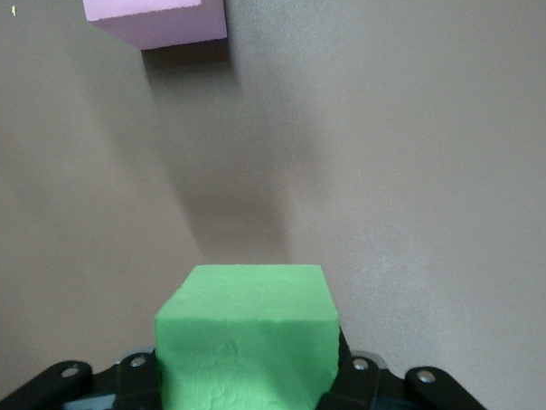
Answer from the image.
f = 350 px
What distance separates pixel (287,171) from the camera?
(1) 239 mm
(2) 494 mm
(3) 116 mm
(1) 239 mm
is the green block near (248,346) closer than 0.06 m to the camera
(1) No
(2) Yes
(1) No
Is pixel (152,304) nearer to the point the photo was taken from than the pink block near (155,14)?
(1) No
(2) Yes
(1) No
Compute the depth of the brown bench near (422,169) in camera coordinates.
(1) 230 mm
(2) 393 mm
(1) 230 mm
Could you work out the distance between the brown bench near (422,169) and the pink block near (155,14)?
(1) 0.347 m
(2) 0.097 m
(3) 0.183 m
(3) 0.183 m
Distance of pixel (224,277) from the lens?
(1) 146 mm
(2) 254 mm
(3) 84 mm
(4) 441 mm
(1) 146 mm
